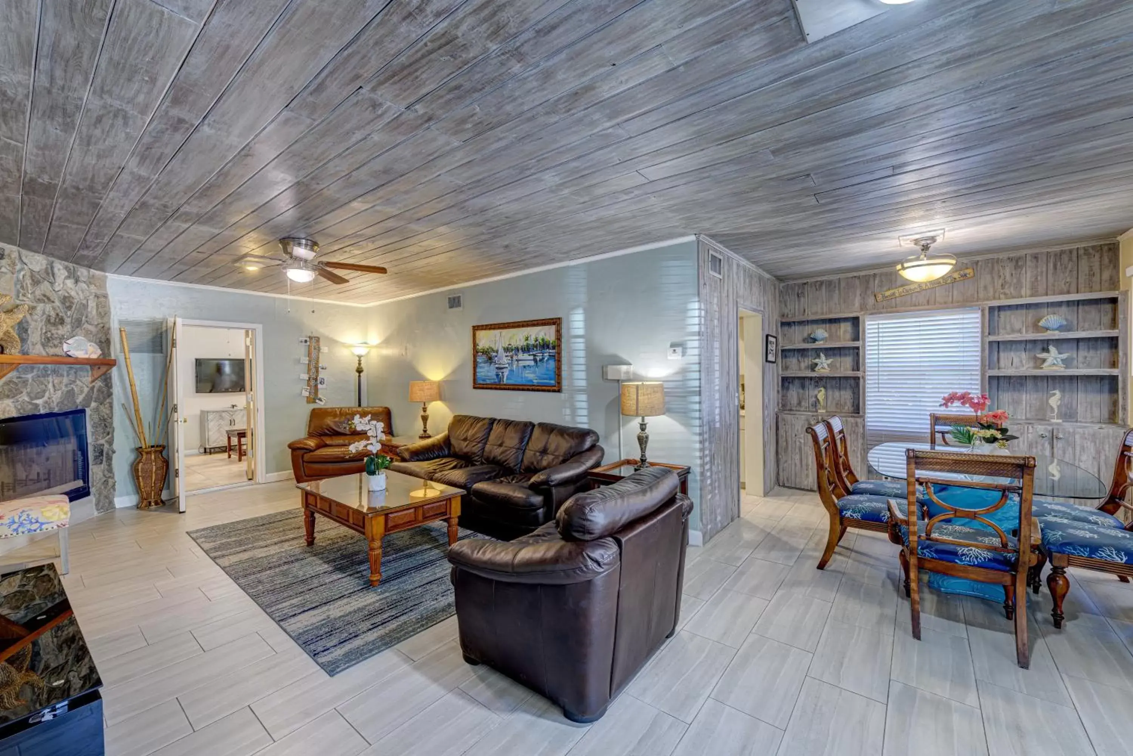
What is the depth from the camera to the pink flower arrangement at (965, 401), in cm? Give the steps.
Opposite edges: (942, 397), (988, 405)
Real size parallel to the image plane ≈ 33.3 cm
Size in pixels = √((988 - 942)² + (405 - 397)²) = 47 px
Focal length ≈ 460 px
Distance from the camera = focal length × real size / size in pixels = 460 × 33.3 / 47 = 325.9 cm
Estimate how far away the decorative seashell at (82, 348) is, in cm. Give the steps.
Opposite edges: (62, 347), (100, 349)
Real size parallel to the image plane ≈ 36.5 cm
Size in pixels = √((100 - 62)² + (349 - 347)²) = 38 px
Distance from the camera = focal length × real size / size in pixels = 460 × 36.5 / 38 = 441.8 cm
